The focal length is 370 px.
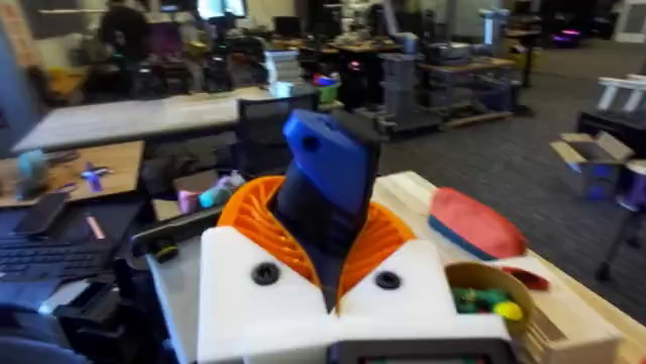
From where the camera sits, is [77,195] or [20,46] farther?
[20,46]

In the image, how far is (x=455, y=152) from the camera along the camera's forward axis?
12.562ft

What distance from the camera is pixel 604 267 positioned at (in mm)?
1992

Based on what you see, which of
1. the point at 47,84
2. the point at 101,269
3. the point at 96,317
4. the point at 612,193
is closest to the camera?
the point at 96,317

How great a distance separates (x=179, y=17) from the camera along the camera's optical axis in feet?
13.960

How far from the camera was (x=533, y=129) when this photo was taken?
4.338 metres

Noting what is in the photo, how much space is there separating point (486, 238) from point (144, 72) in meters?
3.470

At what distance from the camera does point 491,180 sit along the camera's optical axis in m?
3.193

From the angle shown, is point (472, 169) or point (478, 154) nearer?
point (472, 169)

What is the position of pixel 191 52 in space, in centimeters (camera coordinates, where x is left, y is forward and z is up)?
(155.3, 421.7, 142.4)

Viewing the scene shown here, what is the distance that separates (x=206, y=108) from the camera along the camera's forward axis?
2488 mm

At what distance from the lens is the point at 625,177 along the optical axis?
266.0 centimetres

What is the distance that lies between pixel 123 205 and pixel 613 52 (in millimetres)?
7328

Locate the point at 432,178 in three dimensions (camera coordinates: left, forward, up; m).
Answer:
(-0.935, 3.284, -0.015)

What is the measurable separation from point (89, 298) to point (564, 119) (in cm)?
535.4

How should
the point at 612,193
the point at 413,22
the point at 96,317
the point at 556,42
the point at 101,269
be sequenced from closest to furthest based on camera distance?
the point at 96,317, the point at 101,269, the point at 612,193, the point at 413,22, the point at 556,42

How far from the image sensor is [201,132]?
222.2cm

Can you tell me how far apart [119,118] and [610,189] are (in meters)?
3.486

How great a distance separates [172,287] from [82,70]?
17.490 feet

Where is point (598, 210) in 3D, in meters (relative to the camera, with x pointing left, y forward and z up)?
(-1.964, 2.674, -0.247)

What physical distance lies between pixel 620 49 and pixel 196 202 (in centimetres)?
707.7

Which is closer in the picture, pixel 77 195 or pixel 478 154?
pixel 77 195

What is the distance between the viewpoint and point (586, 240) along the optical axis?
236.6cm
